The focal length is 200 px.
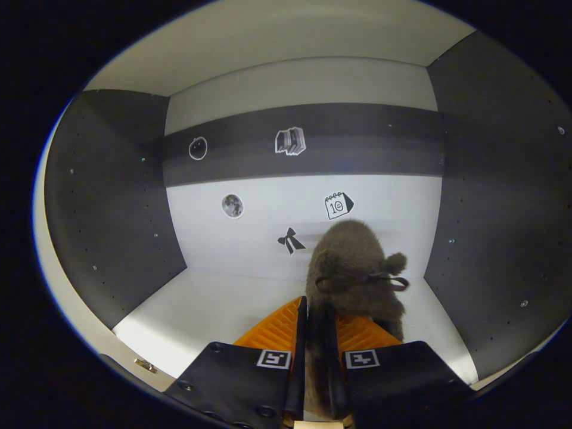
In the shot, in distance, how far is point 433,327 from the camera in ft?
0.471

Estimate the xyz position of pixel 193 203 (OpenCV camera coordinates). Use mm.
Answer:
(-170, -23, 319)

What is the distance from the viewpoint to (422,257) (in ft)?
0.823

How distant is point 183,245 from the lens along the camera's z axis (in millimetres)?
358

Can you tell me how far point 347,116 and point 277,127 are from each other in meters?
0.100

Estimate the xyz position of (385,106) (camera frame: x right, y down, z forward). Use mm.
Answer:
(133, -178, 201)

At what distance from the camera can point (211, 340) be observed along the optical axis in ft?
0.598

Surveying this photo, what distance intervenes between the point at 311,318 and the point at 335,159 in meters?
0.219

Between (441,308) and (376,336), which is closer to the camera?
(376,336)

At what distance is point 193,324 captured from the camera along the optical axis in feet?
0.691

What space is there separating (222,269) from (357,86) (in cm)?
42.8

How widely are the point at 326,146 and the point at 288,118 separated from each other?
7.3 cm

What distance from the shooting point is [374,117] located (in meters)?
0.211

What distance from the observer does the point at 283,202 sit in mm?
279

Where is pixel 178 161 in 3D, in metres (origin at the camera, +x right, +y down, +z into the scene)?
(-0.206, -0.111, 0.303)

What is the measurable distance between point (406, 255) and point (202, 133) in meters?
0.415

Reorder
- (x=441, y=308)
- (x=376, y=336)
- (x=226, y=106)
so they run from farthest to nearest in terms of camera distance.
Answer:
(x=226, y=106) → (x=441, y=308) → (x=376, y=336)

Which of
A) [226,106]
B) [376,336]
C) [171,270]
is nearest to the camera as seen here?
[376,336]

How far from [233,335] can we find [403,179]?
0.338m

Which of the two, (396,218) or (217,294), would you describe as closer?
(396,218)

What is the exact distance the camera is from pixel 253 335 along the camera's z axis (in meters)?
0.087

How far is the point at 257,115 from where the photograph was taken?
25.0cm

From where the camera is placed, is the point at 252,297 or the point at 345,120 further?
the point at 252,297
